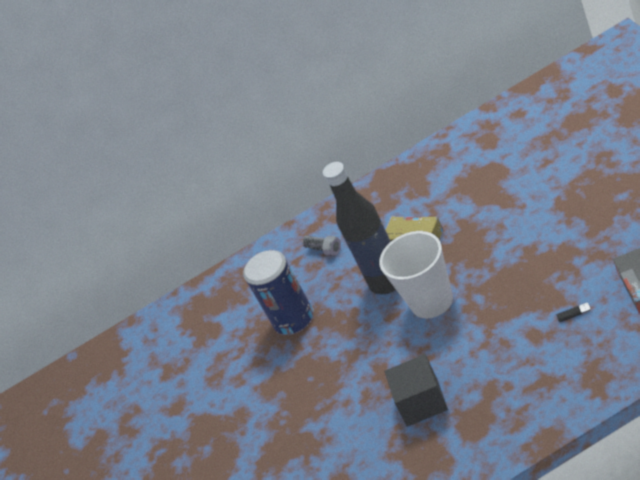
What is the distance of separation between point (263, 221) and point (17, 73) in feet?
1.795

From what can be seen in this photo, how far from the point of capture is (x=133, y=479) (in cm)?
206.1

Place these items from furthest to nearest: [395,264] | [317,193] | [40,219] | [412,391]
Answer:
[317,193]
[40,219]
[395,264]
[412,391]

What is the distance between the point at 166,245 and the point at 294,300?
477mm

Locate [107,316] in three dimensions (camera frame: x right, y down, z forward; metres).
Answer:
(-0.376, 0.135, 2.553)

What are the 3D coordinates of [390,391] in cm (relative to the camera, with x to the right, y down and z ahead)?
(9.8, 21.0, 200.0)

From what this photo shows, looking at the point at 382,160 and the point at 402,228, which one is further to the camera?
the point at 382,160

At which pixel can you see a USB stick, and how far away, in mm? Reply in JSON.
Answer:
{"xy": [572, 312], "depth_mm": 1969}

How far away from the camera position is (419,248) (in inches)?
81.52

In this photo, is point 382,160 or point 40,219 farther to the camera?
point 382,160

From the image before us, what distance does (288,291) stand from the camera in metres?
2.096

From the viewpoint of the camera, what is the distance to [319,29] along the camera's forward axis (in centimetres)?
240.7

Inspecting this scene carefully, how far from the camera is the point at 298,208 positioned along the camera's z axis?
2.589m

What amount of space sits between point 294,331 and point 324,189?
504 millimetres

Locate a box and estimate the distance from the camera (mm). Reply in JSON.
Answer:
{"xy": [416, 390], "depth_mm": 1911}

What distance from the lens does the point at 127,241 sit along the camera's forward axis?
97.80 inches

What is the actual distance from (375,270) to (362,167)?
523 millimetres

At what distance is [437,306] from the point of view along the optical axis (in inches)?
80.83

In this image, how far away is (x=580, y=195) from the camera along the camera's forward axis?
2133 millimetres
